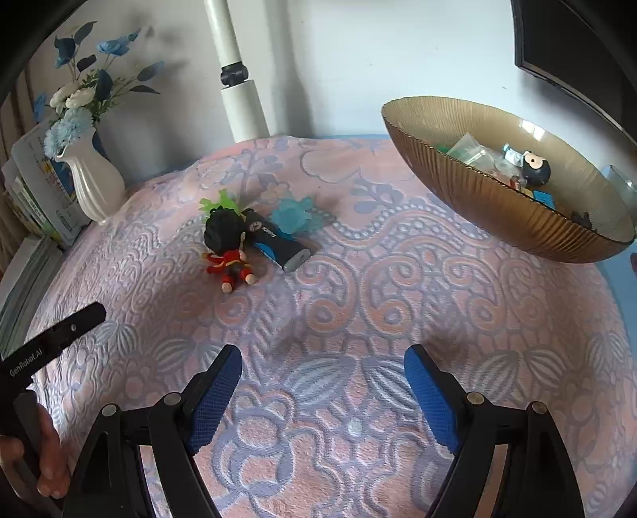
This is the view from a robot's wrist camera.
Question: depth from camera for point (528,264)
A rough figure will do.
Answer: Estimated at 5 inches.

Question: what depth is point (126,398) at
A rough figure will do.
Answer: I'd say 5 inches.

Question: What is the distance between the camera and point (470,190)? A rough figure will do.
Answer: Roughly 4 inches.

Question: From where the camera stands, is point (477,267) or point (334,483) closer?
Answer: That's point (334,483).

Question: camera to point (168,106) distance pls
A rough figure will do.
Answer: About 11 inches.

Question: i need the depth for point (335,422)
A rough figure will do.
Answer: 4 inches.

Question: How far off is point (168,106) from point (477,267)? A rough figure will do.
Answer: That's roughly 20 inches.

